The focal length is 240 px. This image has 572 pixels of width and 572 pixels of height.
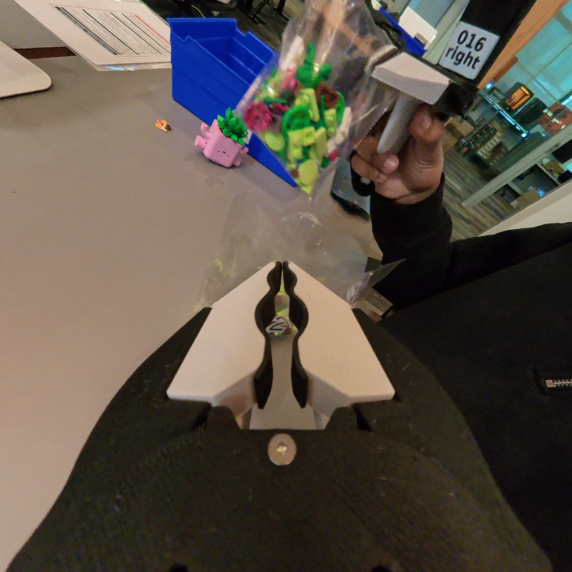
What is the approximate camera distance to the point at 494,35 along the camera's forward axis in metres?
0.20

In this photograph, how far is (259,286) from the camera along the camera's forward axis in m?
0.11

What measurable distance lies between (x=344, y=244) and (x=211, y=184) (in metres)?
0.26

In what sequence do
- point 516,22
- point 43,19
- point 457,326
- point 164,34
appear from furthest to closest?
point 164,34, point 43,19, point 457,326, point 516,22

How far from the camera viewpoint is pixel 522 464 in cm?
18.9

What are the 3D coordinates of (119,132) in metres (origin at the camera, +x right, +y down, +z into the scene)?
(-0.235, -0.216, 0.338)

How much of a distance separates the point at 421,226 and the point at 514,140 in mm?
6441

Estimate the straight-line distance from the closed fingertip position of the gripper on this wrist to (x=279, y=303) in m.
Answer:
0.16

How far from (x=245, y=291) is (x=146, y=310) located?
0.19 meters

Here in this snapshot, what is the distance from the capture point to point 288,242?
1.282 feet

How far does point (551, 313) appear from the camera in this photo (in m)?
0.23

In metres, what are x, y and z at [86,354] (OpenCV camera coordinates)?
(-0.171, 0.058, 0.206)

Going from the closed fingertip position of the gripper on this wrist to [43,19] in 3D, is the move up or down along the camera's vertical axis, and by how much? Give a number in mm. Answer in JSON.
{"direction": "up", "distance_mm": 399}

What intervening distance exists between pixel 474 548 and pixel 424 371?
38mm

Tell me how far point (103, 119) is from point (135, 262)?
238 millimetres

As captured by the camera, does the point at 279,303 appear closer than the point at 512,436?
No

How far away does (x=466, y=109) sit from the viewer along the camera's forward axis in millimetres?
195

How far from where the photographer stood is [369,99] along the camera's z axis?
15.5 centimetres

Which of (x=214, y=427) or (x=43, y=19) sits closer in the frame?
(x=214, y=427)

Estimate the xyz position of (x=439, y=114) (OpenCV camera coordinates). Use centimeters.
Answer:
(13.0, -14.4, 20.2)

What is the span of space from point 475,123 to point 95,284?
667.1 centimetres

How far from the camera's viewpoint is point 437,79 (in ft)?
0.53

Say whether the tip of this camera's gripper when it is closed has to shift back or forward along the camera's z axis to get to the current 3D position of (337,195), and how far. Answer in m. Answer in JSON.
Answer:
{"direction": "forward", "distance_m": 0.360}

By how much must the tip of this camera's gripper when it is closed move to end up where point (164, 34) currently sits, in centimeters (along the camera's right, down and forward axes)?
(-26.6, -53.4, 37.0)

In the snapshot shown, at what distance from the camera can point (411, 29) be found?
1.80 meters

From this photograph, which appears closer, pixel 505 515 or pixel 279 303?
pixel 505 515

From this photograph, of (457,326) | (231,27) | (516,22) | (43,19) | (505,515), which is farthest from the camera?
(231,27)
